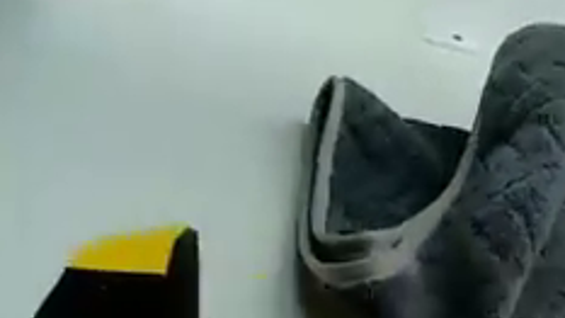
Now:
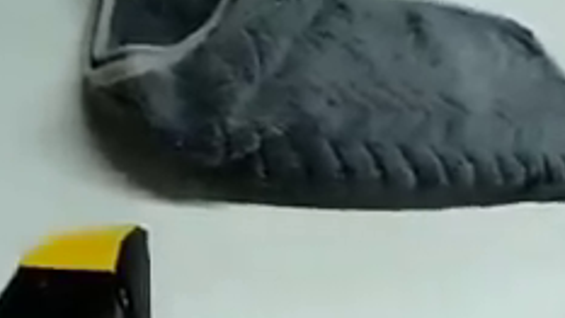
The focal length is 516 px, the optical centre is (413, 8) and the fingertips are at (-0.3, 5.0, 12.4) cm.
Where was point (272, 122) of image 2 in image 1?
out of view
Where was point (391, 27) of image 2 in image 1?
out of view
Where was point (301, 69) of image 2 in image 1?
out of view
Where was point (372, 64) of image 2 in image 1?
out of view
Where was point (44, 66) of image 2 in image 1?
[242, 231]
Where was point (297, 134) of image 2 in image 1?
out of view
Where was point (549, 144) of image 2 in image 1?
out of view
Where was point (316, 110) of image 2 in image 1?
out of view
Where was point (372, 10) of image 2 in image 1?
out of view
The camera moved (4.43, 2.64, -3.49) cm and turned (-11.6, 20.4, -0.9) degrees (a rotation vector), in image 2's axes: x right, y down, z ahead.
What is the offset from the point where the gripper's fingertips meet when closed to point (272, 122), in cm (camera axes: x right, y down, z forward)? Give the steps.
In image 1: out of view, so can't triangulate
Depth by eye ≈ 20.4 cm
Right of the camera ≈ -5.8 cm
Down from the camera ≈ 4.7 cm
From the fingertips = (right, down, depth) − fingertips = (-5.8, 4.7, 20.4) − (-0.3, 5.0, 12.4) = (-5.5, -0.3, 8.0) cm
Between the fingers? no
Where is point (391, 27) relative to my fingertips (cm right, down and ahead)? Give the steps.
In image 1: out of view, so can't triangulate
Depth by eye ≈ 35.0 cm
Right of the camera = (x − centre x) × depth / focal length = (391 − 413) × 35.0 / 516 = -1.5 cm
Down from the camera = (y − centre y) × depth / focal length = (27 − 8) × 35.0 / 516 = 1.3 cm
From the fingertips = (right, down, depth) − fingertips = (-1.5, 1.3, 35.0) − (-0.3, 5.0, 12.4) = (-1.2, -3.7, 22.6) cm
Between the fingers? no
